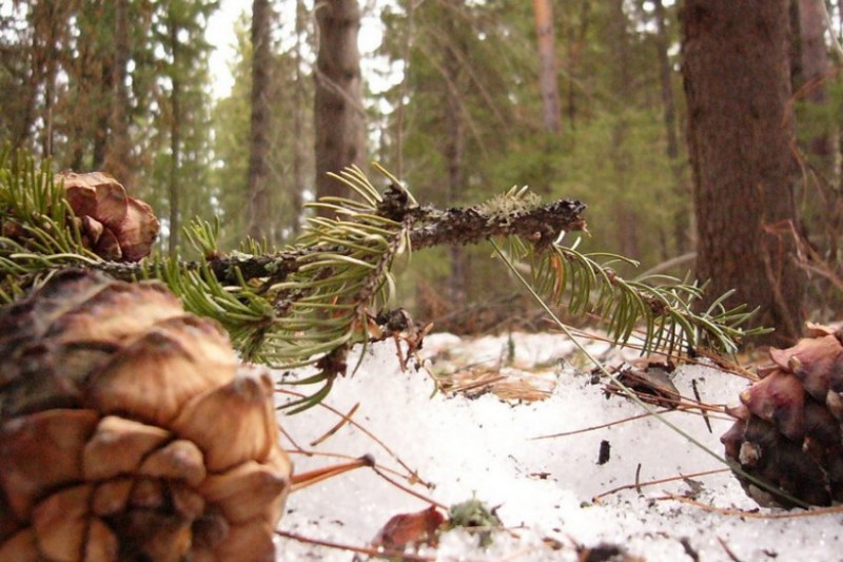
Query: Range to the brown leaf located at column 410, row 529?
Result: 328 mm
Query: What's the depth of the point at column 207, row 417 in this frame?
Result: 273 mm
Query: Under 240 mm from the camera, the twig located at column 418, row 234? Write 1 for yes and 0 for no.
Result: 0
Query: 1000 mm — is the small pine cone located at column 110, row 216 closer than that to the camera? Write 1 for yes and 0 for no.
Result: 1
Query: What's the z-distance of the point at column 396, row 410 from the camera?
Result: 409 mm
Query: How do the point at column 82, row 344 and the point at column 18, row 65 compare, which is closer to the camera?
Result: the point at column 82, row 344
